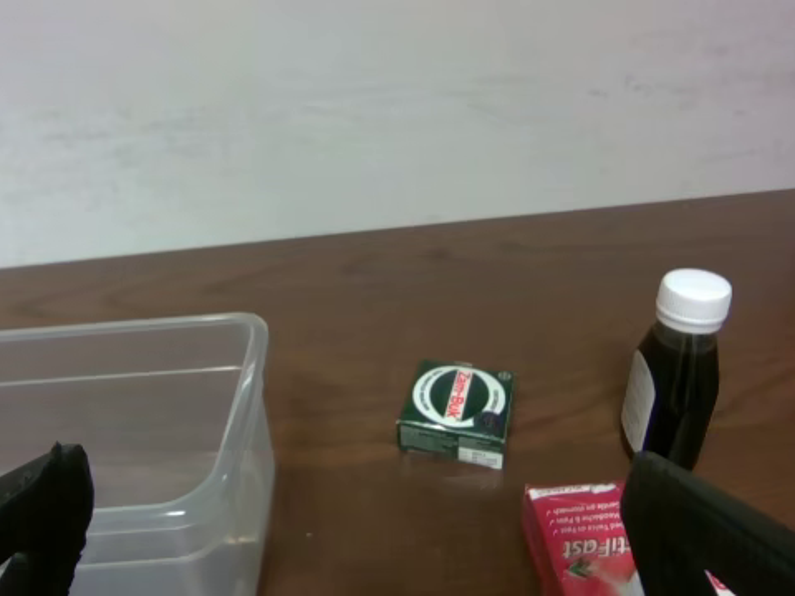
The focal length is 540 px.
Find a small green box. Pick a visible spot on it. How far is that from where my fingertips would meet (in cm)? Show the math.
Where the fingertips would meet: pixel (355, 493), depth ≈ 9.5 cm
Small green box: pixel (457, 404), depth ≈ 32.2 cm
Forward = object depth − fingertip depth = 32.2 − 9.5 = 22.7 cm
Right of the fingertips ≈ 6.1 cm
Down from the fingertips ≈ 3.0 cm
Straight-line distance = √(forward² + right² + down²) = √(22.7² + 6.1² + 3.0²) = 23.7 cm
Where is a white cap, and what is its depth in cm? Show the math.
Location: (694, 298)
Edges: (687, 331), (699, 271)
Span in the image = √((699 − 687)² + (331 − 271)²) = 61 px
Physical span ≈ 3.0 cm
Depth = focal length × physical span / span in the image = 540 × 3.0 / 61 = 26.6 cm
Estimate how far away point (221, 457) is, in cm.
21.0
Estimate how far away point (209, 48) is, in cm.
51.0
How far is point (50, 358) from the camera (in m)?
0.300
